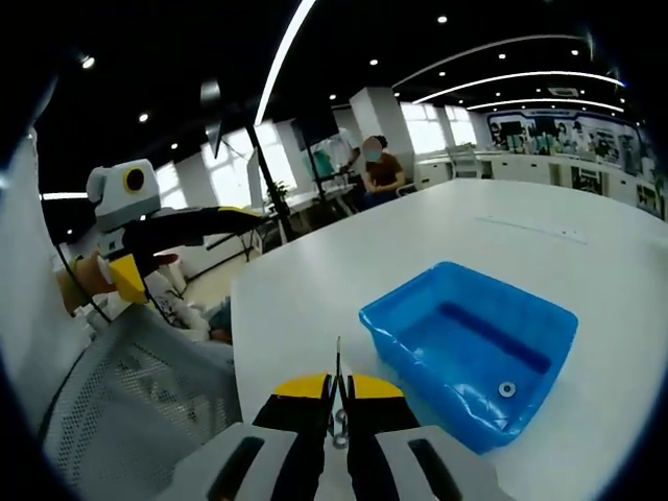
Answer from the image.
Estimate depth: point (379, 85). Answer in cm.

~328.2 centimetres

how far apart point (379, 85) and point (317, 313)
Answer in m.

~4.887 metres

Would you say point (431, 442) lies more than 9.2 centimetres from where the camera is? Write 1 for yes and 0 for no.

0

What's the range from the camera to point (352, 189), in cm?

~232.9 centimetres

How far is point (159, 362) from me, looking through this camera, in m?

~0.160 metres

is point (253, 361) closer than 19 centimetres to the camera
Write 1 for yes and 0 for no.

0

